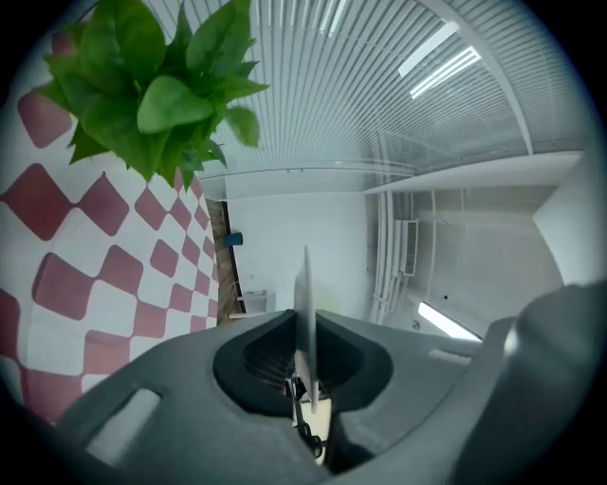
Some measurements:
Which is closer to the camera if you compare point (388, 231) and point (347, 136)?
Answer:
Point (347, 136)
distance camera point (348, 242)
Answer:
102.5 inches
what is the distance from camera to point (412, 176) minus the distance to point (177, 195)
Answer:
34.5 inches
Tell me: point (259, 236) or point (266, 153), which is nearer the camera?
Answer:
Point (266, 153)
Determine the distance from point (177, 195) to point (266, 153).
Answer:
22.9 inches
